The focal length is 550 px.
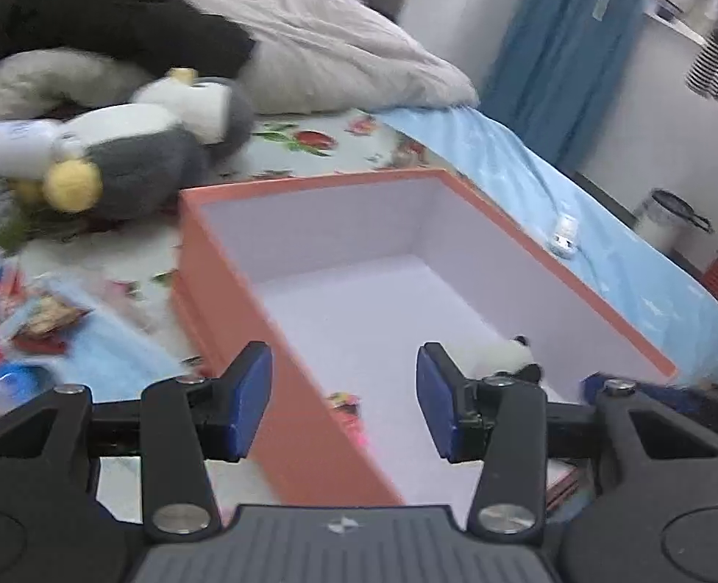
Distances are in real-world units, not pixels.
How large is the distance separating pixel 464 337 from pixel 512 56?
228.9 centimetres

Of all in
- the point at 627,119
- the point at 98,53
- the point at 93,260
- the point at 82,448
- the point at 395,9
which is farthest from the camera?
the point at 627,119

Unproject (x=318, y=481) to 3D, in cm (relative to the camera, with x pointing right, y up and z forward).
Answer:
(-2.4, -12.0, 33.1)

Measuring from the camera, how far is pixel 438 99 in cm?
109.3

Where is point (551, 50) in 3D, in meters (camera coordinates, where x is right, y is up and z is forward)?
(0.913, 1.108, 2.295)

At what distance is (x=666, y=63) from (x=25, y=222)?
2.462 meters

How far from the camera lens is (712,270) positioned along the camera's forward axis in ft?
5.362

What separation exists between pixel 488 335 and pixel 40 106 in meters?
0.623

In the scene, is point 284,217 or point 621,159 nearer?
point 284,217

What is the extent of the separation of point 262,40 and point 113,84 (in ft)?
0.886

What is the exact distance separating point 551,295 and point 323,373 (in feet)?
0.764

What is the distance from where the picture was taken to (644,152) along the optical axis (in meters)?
2.226

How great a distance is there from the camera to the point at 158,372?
418 mm

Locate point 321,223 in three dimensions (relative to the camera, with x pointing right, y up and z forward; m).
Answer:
(-0.037, 0.067, 0.548)

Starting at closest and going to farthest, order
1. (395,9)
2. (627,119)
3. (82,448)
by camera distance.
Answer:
(82,448) < (395,9) < (627,119)

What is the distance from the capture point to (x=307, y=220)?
0.532 m

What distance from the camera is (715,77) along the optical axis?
144.1 centimetres

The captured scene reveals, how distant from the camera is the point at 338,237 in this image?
1.890ft

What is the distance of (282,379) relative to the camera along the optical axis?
345 millimetres

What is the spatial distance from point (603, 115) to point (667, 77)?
1.214 ft

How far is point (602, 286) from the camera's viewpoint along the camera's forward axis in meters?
0.736

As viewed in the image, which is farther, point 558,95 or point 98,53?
point 558,95

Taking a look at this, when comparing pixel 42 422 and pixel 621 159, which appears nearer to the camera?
pixel 42 422
